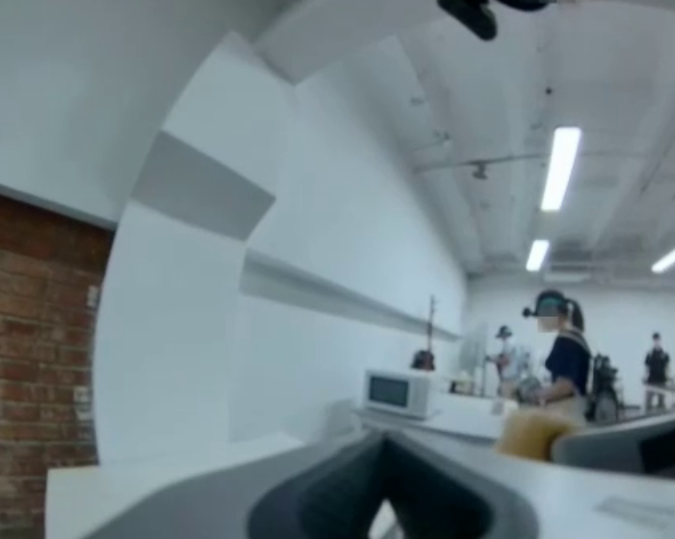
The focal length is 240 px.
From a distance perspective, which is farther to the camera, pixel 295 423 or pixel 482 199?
pixel 482 199

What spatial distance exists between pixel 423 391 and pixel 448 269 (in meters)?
2.694

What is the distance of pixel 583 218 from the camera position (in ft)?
8.527

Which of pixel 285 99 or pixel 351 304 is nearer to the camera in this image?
pixel 285 99

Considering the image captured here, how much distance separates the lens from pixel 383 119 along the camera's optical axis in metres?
1.934

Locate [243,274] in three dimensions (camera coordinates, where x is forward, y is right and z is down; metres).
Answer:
(1.034, -0.401, 0.014)

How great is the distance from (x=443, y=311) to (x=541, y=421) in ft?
10.903

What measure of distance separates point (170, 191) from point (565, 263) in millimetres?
5559

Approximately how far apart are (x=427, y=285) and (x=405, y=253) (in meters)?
0.693

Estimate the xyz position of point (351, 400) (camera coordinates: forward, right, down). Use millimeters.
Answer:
(1520, 72, 910)

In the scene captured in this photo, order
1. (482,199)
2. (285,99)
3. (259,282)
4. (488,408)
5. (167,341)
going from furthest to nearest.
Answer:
(482,199)
(488,408)
(259,282)
(285,99)
(167,341)

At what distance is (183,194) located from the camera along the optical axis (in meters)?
0.652

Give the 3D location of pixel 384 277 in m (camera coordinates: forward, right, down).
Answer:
(1.742, 0.342, 0.054)

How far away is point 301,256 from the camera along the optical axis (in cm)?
110.7

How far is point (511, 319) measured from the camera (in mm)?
4037

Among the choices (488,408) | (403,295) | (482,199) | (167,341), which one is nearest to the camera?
(167,341)

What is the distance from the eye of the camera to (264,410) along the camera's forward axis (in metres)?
1.003

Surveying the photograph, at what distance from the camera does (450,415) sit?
3.820 ft

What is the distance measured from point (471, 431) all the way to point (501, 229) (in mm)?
3646

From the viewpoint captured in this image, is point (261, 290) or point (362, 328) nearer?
point (261, 290)

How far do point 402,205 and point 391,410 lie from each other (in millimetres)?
1683

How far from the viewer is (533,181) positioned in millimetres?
2417

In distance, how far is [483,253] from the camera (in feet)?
14.032
